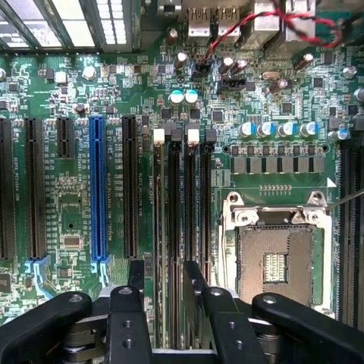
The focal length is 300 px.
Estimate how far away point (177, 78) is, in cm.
19.4
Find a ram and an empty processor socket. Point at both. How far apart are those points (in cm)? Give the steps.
Ram: at (163, 228), depth ~ 19.6 cm
Empty processor socket: at (275, 261), depth ~ 19.8 cm
Gap across the image ~ 7.8 cm
Depth gap = 19.8 - 19.6 = 0.2 cm
Distance = sqrt(gap across the image**2 + depth gap**2) = sqrt(7.8**2 + 0.2**2) = 7.8 cm
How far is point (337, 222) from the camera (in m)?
0.20
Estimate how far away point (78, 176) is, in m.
0.20
